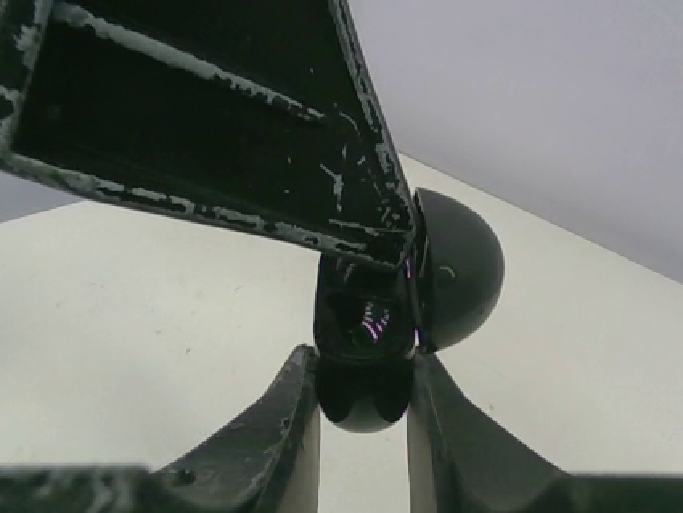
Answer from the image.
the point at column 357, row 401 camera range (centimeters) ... 12.2
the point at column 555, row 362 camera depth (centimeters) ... 49.4
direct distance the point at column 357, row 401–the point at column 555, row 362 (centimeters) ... 41.3
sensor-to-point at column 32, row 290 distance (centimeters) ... 55.1
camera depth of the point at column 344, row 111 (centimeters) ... 11.6
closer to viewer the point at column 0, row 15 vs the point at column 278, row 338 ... point at column 0, row 15
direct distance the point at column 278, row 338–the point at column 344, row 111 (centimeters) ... 40.6
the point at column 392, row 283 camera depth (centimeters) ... 12.9
